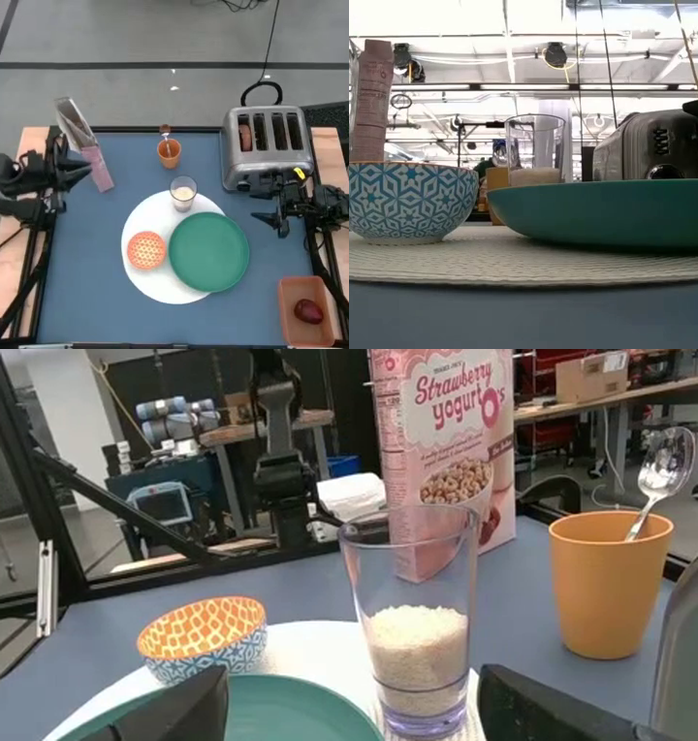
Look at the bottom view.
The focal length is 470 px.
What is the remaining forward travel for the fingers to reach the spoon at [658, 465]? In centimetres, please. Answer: ~27.0 cm
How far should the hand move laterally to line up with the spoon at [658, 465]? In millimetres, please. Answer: Right by 252 mm
